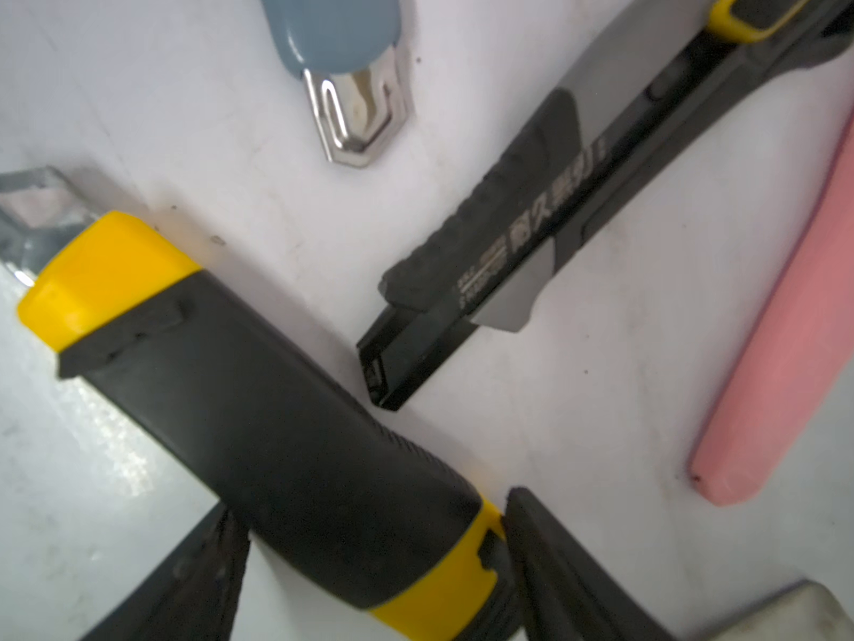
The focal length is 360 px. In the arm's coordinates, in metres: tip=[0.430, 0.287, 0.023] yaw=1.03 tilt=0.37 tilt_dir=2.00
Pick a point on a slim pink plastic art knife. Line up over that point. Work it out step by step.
Slim pink plastic art knife: at (791, 337)
Spot straight below the gripper: (378, 512)
Gap right in the image ~ 0.136 m
Gap up in the image ~ 0.039 m
Image right, in the arm's axes = (cos(yaw), sin(yaw)) = (cos(1.03), sin(1.03)) = (0.515, 0.857)
Image up, in the arm's axes = (-sin(yaw), cos(yaw)) = (-0.857, 0.515)
Move = gap right * image right + gap up * image up = 0.136 * (0.515, 0.857) + 0.039 * (-0.857, 0.515) = (0.037, 0.137) m
Goal = tip + move = (0.430, 0.287) + (0.037, 0.137) = (0.467, 0.424) m
Distance to move = sqrt(0.037**2 + 0.137**2) = 0.142 m
Lined up already (within 0.02 m)? 0.142 >= 0.02, so no
